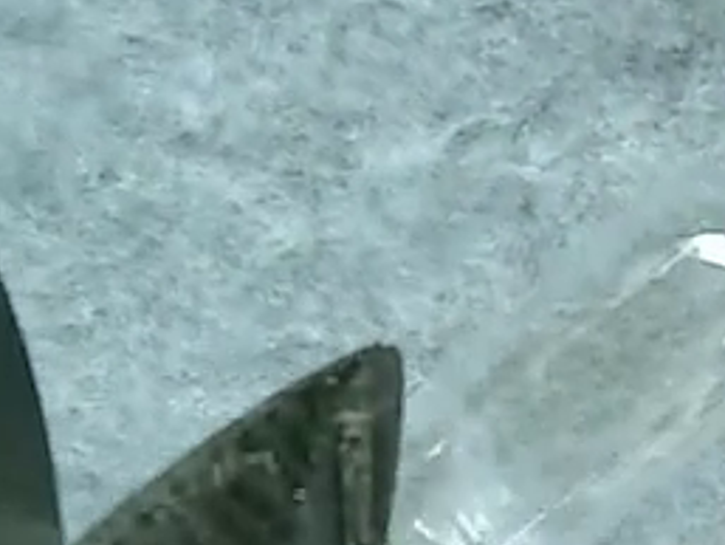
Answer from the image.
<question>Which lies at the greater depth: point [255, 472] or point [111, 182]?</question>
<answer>Point [111, 182].</answer>
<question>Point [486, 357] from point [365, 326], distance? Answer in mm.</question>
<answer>Around 26 millimeters.</answer>
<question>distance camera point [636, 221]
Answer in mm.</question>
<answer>Around 242 millimeters.</answer>
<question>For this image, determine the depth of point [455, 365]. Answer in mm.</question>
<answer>Around 259 millimeters.</answer>
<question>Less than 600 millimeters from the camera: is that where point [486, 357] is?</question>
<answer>Yep.</answer>
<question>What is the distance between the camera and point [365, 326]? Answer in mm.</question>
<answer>Around 262 millimeters.</answer>
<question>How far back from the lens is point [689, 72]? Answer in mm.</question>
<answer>Around 232 millimeters.</answer>
